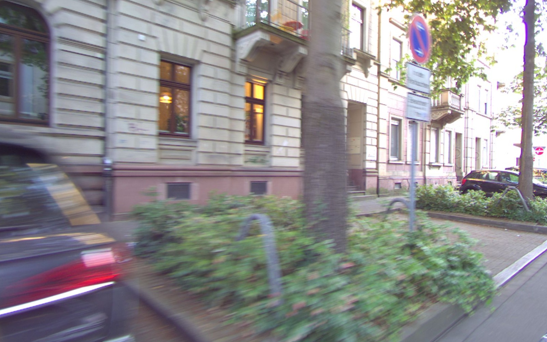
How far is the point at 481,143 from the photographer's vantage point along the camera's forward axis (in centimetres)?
2370

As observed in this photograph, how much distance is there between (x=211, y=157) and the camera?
347 inches

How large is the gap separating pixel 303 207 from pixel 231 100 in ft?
11.9

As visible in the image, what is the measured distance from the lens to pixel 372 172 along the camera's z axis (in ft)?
45.1

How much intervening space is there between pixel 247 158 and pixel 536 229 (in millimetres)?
7598

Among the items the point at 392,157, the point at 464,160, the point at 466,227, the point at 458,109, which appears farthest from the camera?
the point at 464,160

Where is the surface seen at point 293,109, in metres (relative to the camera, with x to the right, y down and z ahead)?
(0.66, -1.92, 10.92)

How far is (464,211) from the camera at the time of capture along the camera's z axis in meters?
9.85

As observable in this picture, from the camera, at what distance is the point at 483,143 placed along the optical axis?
931 inches

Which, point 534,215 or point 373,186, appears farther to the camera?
point 373,186

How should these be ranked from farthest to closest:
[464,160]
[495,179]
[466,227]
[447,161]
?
1. [464,160]
2. [447,161]
3. [495,179]
4. [466,227]

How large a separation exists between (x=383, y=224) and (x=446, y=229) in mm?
1455

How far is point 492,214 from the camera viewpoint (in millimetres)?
9408

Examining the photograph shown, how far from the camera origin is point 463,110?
17.6 m

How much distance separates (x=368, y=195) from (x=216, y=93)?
285 inches

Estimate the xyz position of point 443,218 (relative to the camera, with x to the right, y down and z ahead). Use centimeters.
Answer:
(490, 132, 975)

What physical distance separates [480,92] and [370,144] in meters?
14.8

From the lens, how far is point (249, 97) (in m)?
10.1

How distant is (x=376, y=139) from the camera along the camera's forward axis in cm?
1403

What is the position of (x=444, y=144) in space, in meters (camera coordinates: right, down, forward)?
(9.46, -1.41, 18.64)

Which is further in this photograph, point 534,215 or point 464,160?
point 464,160

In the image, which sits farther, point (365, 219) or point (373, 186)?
point (373, 186)

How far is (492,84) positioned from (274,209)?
1039 inches
